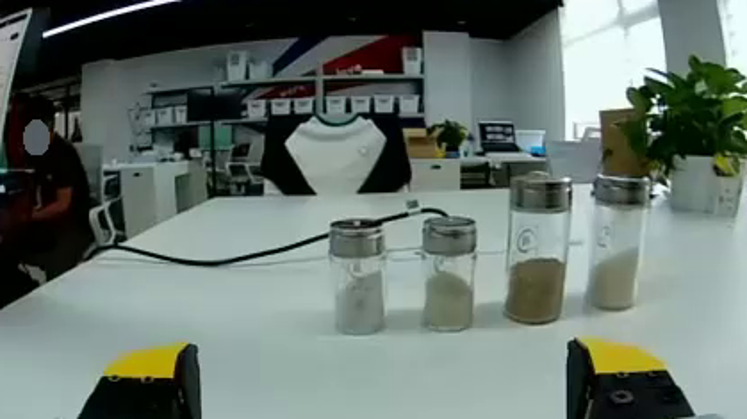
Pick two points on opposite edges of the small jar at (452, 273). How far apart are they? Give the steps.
Actual size ≈ 3.8 cm
Endpoints: (426, 273), (473, 273)
Size in pixels = 473 − 426 = 47 px
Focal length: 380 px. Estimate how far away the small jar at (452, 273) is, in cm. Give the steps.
Depth = focal length × actual size ÷ size in pixels = 380 × 3.8 ÷ 47 = 30.7 cm
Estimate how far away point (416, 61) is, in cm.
513.7
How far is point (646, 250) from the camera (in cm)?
46.0
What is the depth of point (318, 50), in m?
5.130
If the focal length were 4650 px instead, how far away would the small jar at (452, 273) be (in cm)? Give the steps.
Depth = focal length × actual size ÷ size in pixels = 4650 × 3.8 ÷ 47 = 376.0 cm
